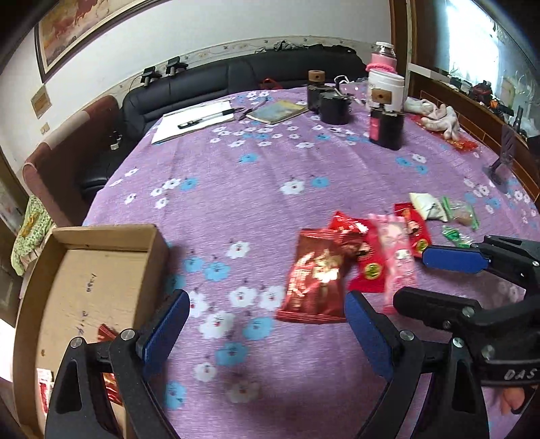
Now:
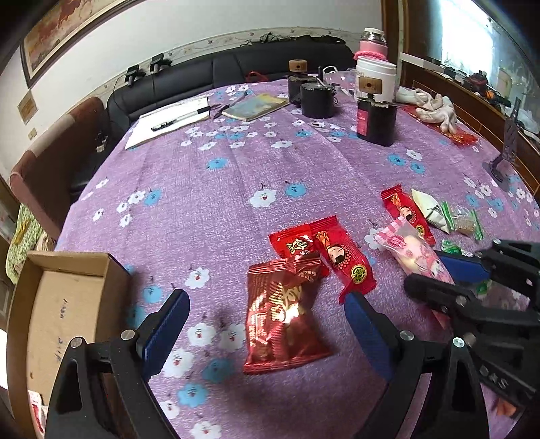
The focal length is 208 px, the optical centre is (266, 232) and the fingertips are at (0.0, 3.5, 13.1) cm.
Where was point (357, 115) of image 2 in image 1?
[370, 122]
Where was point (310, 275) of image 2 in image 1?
[351, 249]
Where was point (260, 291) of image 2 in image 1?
[308, 251]
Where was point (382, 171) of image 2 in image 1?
[391, 170]
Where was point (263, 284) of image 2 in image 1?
[312, 246]
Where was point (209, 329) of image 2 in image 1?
[250, 292]
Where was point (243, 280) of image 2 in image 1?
[280, 250]
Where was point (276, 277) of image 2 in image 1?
[324, 243]
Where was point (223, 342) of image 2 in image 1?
[263, 302]
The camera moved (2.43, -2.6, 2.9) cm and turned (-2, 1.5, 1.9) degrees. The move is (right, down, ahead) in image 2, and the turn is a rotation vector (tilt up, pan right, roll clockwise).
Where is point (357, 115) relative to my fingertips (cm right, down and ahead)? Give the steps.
Same point in image 1: (370, 122)
Lens distortion: too large to triangulate
Estimated depth ~ 23.1 cm
Right of the camera ~ 12.4 cm
Down from the camera ~ -16.0 cm
From the fingertips = (right, down, depth) - fingertips = (12.4, -16.0, 23.1) - (0.0, 3.5, 13.1) = (12.4, -19.5, 10.0) cm
Between the fingers? no
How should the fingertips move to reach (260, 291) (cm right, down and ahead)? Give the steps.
Same point in image 1: (308, 251)
Lens distortion: small
With the camera's turn undone = (308, 251) rotated by (2, -1.5, -1.9) degrees = (303, 242)
Disparity in y = 242 - 291 = -49 px
Pixels from centre = 242 - 232 = 10 px
Depth = (focal length * move down - pixels from centre * move ahead) / disparity = (208 * (-2.6) - 10 * 2.9) / (-49) = (-540.8 - 29) / (-49) = -569.8 / (-49) = 11.6 cm
Right of the camera = (x - centre x) * depth / focal length = (260 - 266) * 11.6 / 208 = -0.3 cm
Down from the camera = (y - centre y) * depth / focal length = (291 - 232) * 11.6 / 208 = 3.3 cm
From the fingertips = (right, down, depth) - fingertips = (-0.3, 3.3, 11.6) - (0.0, 3.5, 13.1) = (-0.3, -0.2, -1.5) cm
Between the fingers? yes
